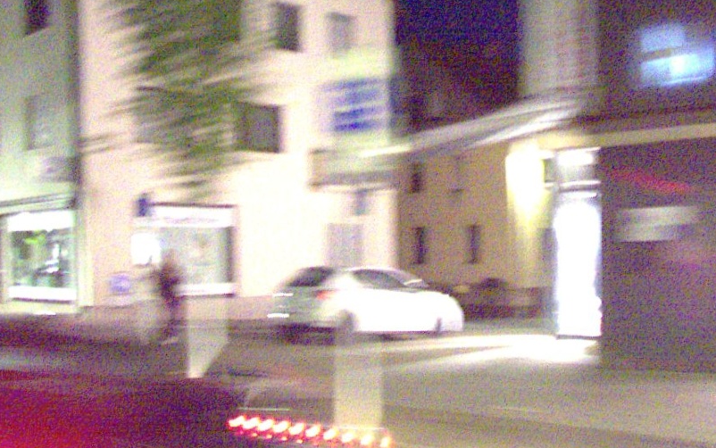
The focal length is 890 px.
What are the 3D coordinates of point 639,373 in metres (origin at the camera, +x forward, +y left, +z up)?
(10.87, -3.52, -1.82)

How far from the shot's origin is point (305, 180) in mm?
25972

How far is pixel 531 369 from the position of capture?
11.5 metres

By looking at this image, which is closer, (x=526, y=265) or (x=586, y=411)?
(x=586, y=411)

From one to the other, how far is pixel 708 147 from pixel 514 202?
869 inches

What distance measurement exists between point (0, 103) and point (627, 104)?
1940cm

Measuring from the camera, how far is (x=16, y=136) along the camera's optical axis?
962 inches

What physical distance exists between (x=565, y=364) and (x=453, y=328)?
225 inches

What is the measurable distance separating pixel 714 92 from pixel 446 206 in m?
24.3

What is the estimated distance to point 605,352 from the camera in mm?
13402

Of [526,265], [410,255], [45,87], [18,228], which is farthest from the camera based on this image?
[410,255]

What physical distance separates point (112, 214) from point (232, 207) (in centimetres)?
345

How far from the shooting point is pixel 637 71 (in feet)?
36.4

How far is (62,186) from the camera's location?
73.5ft

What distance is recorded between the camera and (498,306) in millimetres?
32899

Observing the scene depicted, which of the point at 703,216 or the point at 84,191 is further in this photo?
the point at 84,191

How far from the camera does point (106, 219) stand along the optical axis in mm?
21819

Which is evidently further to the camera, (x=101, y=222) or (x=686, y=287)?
(x=101, y=222)

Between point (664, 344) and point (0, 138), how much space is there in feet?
66.1

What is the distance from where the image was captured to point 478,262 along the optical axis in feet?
112

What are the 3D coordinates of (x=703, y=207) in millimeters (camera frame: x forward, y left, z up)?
(10617, -4196, 189)

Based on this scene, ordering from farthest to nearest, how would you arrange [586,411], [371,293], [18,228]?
[18,228]
[371,293]
[586,411]

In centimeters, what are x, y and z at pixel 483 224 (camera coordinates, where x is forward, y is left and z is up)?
(3356, -478, -4)
